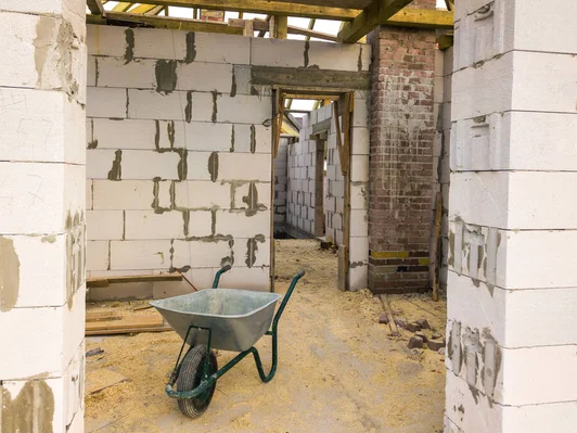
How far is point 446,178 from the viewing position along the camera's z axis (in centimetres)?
672

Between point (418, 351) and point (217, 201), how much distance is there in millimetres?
2991

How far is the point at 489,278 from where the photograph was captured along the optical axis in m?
2.45

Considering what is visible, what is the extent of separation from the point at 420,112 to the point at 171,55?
10.7ft

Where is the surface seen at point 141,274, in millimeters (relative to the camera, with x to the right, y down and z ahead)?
(-1828, 715, 6121)

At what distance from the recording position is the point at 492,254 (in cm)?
242

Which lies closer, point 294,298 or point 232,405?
point 232,405

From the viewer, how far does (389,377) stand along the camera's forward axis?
13.6 feet

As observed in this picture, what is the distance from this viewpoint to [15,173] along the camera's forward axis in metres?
2.02

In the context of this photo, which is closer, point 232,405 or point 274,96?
point 232,405

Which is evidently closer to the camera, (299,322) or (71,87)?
(71,87)

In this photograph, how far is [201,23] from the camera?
6.83 meters

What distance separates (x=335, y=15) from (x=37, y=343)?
17.7ft

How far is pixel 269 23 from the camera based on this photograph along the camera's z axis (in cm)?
865

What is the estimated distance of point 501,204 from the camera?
92.1 inches

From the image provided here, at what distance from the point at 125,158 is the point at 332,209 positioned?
5.20 meters

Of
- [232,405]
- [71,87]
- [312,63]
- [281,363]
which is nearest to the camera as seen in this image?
[71,87]

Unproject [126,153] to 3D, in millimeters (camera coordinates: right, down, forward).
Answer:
(-1968, -763, 5970)

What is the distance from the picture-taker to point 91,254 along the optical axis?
6.00 meters

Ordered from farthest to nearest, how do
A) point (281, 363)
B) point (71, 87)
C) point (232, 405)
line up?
point (281, 363) → point (232, 405) → point (71, 87)

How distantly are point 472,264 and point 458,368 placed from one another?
0.60 m

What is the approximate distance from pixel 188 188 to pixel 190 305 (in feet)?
8.21

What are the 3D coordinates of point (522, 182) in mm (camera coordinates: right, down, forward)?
(1078, -155, 2294)
